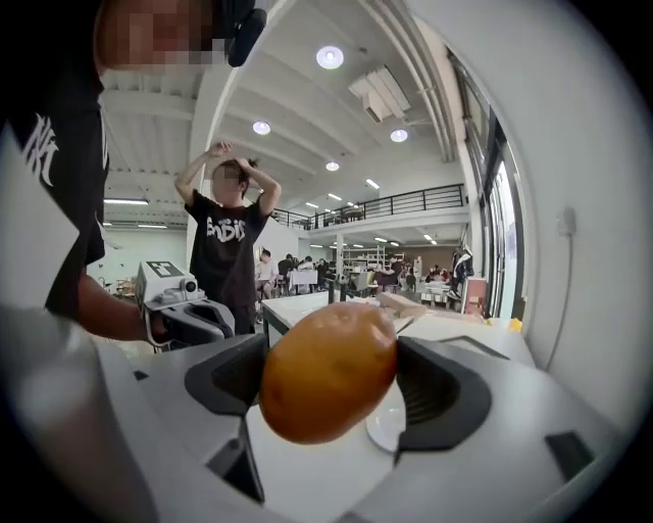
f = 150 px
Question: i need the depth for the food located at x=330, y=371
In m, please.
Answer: about 0.06 m

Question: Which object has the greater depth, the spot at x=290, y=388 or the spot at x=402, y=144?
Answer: the spot at x=402, y=144

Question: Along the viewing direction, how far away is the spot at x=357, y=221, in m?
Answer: about 6.03 m

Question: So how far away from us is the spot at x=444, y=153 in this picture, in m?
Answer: about 3.69 m

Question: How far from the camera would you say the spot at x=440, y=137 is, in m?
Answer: about 3.12 m

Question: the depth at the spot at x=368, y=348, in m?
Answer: about 0.07 m

